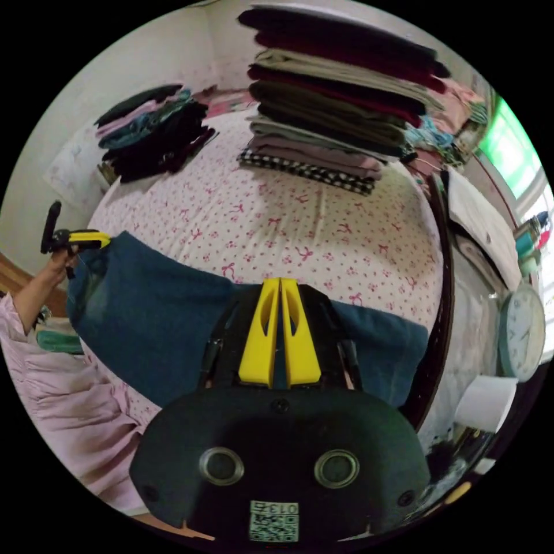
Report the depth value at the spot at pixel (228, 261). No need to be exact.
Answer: Roughly 31cm
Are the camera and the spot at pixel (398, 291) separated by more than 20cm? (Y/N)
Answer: Y
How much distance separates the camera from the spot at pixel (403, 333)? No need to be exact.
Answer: Roughly 22cm
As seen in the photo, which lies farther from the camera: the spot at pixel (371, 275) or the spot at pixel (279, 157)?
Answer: The spot at pixel (279, 157)
